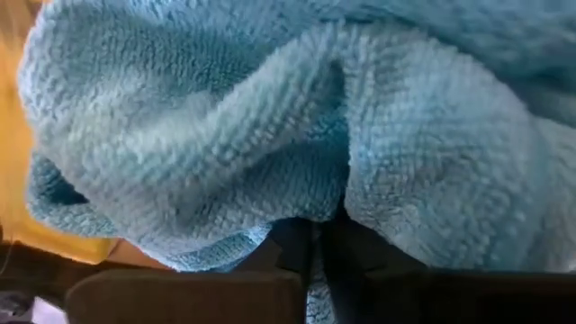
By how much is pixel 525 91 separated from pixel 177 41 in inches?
3.71

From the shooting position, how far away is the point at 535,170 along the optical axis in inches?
2.75

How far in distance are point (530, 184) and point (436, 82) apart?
34 mm

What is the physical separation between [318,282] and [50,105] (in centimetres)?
8.7

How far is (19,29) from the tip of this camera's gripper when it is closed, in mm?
140

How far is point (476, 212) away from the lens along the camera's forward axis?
0.071 meters

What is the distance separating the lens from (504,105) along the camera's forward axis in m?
0.070

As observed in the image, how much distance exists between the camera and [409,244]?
7.6 cm

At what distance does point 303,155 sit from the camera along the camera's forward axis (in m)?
0.079

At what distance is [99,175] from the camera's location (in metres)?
0.074

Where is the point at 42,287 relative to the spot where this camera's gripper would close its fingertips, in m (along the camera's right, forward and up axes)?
(-0.135, 0.036, -0.043)

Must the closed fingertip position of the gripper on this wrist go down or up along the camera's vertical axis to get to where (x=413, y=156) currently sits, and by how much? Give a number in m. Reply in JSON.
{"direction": "up", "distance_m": 0.021}

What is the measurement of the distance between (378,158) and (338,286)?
3.4 centimetres

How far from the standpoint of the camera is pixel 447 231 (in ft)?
0.239

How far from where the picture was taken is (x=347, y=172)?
0.081 m

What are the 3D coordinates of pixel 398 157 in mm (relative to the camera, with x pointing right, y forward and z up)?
(26, 71, 2)

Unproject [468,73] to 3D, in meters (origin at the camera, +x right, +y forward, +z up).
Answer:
(0.043, 0.070, 0.022)

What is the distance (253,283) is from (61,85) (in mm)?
75

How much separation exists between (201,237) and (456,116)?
0.239 ft

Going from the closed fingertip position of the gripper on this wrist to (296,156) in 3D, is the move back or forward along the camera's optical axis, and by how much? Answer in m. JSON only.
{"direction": "back", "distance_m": 0.030}

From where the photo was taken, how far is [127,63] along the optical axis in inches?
3.03

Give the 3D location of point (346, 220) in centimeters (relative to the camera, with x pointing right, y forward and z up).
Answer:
(1.6, 8.4, -1.6)
